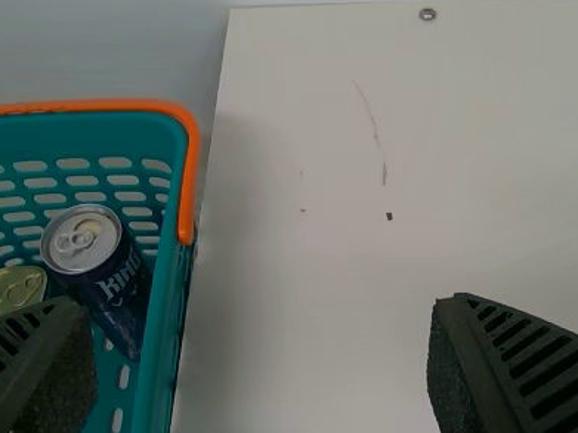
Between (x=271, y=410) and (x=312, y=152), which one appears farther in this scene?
(x=312, y=152)

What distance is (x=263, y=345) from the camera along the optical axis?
342 mm

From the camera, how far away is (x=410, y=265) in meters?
0.36

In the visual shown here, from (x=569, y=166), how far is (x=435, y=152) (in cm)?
9.2

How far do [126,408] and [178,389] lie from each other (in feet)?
0.54

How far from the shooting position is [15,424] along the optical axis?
82 millimetres

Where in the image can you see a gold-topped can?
(12, 291)

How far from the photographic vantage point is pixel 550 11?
19.15 inches

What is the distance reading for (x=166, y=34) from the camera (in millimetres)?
547

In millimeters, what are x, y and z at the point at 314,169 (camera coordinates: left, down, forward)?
(-18, -33, 414)

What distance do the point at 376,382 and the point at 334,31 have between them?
0.991ft

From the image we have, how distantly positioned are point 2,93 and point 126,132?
281 millimetres

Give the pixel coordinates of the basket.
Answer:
(164, 359)

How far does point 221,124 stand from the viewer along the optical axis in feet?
1.47

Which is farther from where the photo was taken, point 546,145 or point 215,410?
point 546,145

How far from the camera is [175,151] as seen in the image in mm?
390

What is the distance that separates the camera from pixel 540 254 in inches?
14.16

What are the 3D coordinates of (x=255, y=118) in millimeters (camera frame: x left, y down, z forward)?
(26, -73, 446)

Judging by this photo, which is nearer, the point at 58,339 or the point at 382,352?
the point at 58,339

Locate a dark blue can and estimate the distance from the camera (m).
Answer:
(101, 271), 0.370 m
